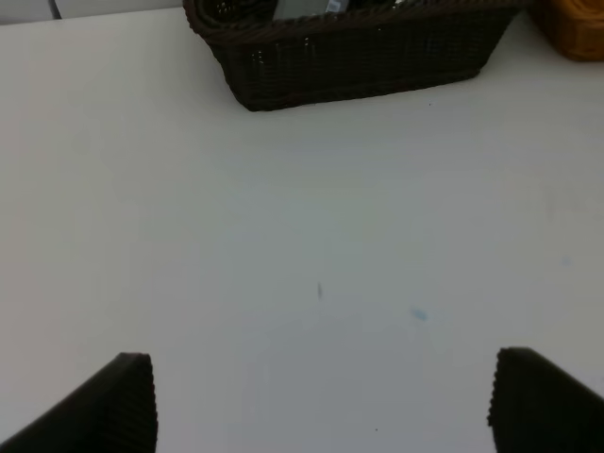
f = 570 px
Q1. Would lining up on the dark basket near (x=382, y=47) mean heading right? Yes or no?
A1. yes

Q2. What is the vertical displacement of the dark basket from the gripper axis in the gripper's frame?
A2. up: 1.0 inches

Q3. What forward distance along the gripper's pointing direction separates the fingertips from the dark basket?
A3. 16.9 inches

